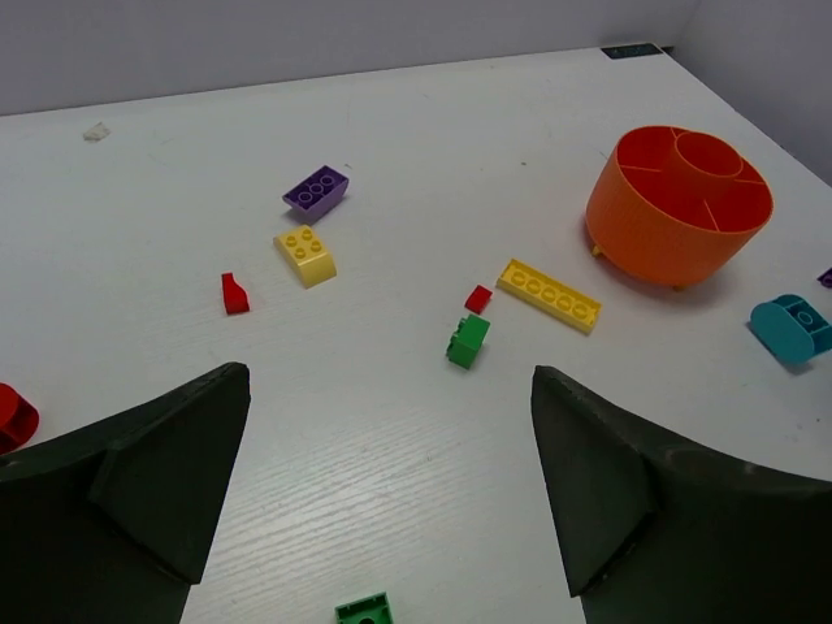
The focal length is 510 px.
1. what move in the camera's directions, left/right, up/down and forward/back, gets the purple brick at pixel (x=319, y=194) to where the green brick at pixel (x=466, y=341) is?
right 5.2 inches; down 5.5 inches; back 3.4 inches
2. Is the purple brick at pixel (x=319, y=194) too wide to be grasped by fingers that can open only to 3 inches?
no
